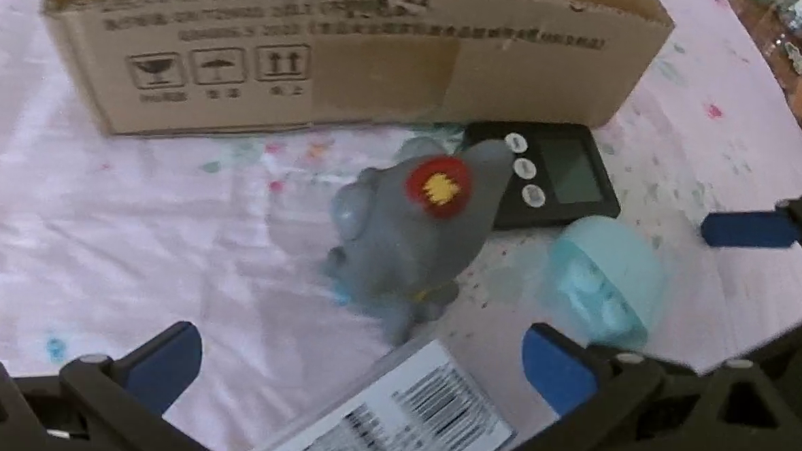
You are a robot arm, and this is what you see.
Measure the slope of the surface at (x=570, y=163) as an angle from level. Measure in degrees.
4

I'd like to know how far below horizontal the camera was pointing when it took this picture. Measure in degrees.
62

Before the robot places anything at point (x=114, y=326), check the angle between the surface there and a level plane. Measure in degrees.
0

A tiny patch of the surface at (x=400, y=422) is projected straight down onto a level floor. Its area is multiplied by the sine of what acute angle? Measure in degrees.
70

